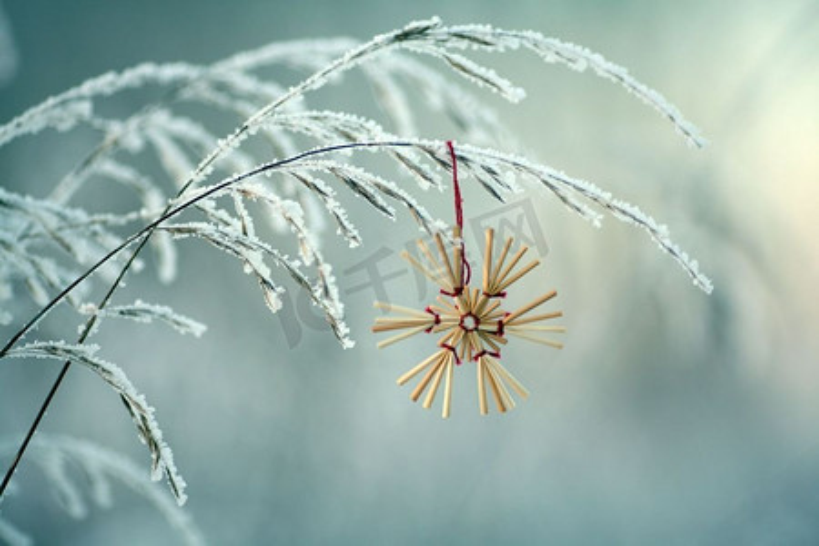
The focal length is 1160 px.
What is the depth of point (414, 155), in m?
0.31
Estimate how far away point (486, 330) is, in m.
0.35
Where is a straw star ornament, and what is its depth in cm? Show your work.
Pixel: (468, 317)
Edges: (450, 146), (483, 412)
Apparent size = √((483 - 450)² + (412 - 146)²) = 268 px
Actual size ≈ 8.0 cm
Distance = focal length · actual size / apparent size = 1160 · 8.0 / 268 = 34.6 cm
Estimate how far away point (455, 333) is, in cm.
34.5
